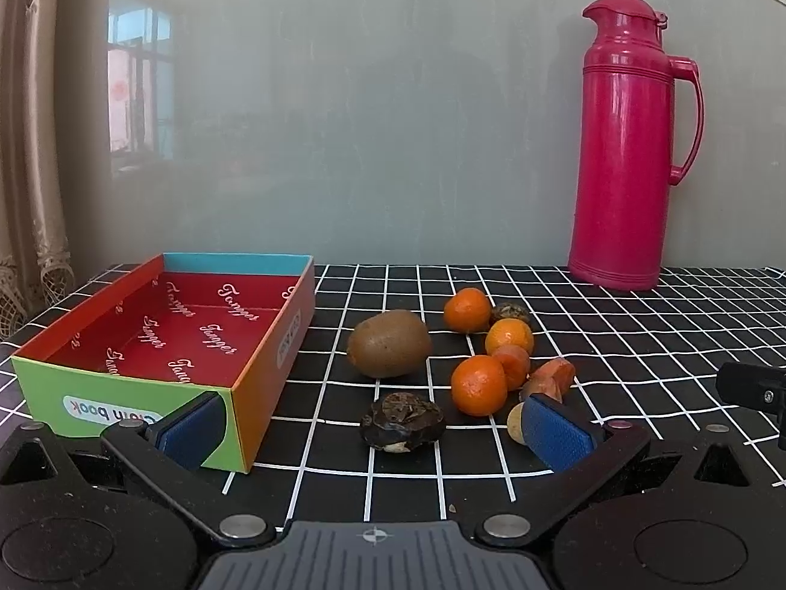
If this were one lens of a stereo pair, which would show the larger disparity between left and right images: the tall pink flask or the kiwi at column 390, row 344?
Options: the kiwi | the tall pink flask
the kiwi

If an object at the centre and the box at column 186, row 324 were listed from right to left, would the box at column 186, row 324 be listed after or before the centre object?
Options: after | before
after

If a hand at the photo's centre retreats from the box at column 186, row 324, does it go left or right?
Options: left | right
right

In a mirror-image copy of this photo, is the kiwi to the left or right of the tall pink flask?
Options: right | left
right

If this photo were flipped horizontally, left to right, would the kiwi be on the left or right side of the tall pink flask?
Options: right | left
right

